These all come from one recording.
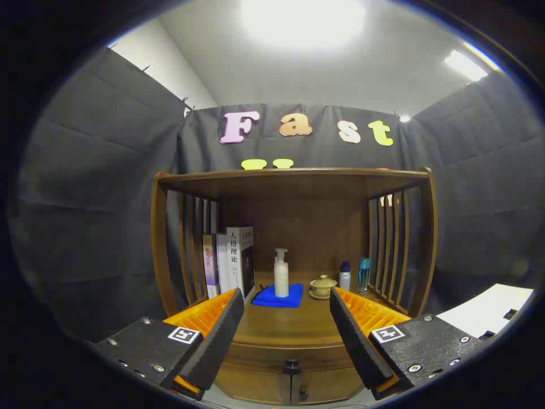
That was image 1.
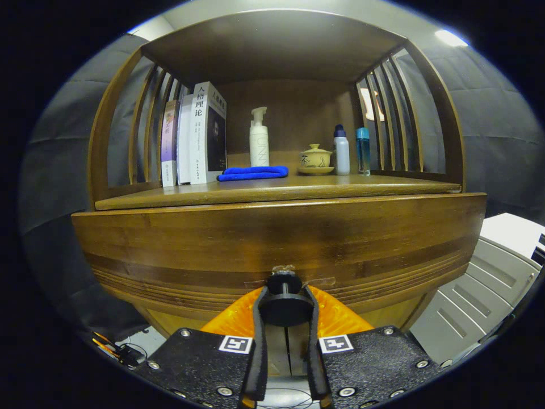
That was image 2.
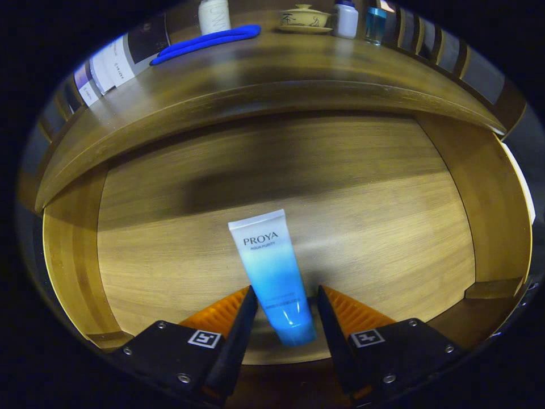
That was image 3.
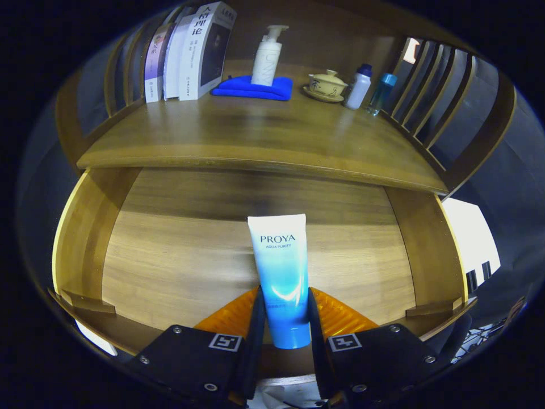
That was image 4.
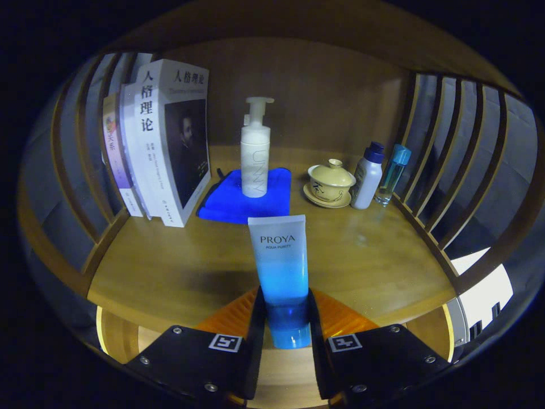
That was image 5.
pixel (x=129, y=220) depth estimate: 9.9 inches
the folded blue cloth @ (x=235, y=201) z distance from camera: 10.9 inches
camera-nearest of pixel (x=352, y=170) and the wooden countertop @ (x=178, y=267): the wooden countertop @ (x=178, y=267)
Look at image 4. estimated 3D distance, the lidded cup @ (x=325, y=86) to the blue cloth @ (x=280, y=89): 3.5 inches
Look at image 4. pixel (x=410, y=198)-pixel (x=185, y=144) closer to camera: pixel (x=185, y=144)
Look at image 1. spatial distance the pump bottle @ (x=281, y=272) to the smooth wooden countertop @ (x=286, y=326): 7.6 inches
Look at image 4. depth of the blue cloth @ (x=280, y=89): 10.6 inches
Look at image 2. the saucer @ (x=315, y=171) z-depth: 15.8 inches
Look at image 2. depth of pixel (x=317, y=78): 17.4 inches
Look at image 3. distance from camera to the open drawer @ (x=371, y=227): 6.0 inches
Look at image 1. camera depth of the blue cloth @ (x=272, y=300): 18.6 inches
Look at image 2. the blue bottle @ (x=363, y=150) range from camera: 16.4 inches
